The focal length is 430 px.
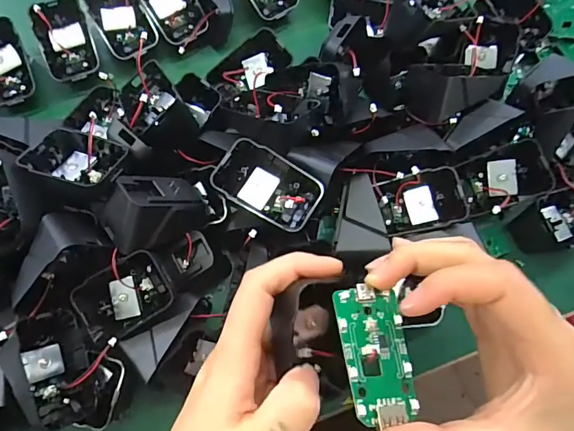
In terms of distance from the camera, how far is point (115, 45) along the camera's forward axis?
14.88 inches

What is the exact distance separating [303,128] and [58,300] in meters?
0.211

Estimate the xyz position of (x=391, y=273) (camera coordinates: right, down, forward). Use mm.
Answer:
(50, 28, 214)

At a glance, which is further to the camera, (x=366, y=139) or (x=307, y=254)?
(x=366, y=139)

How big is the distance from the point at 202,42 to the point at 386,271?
0.973ft

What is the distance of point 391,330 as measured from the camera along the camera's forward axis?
21.1cm

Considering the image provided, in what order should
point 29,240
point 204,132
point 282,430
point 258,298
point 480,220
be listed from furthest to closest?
point 480,220
point 204,132
point 29,240
point 258,298
point 282,430

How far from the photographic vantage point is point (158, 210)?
28.1cm

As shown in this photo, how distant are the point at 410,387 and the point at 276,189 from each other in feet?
0.519

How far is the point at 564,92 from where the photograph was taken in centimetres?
40.0

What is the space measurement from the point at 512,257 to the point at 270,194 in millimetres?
208

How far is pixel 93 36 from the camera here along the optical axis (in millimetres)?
367

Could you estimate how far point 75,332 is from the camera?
286 millimetres

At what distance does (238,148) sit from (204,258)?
82 mm

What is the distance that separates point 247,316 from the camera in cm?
20.6

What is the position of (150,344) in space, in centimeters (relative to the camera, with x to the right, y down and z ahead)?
(-9.1, 8.5, 28.3)

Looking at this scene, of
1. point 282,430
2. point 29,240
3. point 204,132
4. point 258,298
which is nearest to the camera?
point 282,430

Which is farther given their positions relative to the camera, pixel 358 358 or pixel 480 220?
pixel 480 220

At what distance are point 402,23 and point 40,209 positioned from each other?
0.298 m

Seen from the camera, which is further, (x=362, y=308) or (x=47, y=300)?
(x=47, y=300)

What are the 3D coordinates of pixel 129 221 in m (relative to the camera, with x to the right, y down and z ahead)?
(-0.101, 0.004, 0.273)

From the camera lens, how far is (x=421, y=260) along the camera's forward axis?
21.2 cm

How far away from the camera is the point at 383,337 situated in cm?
20.8
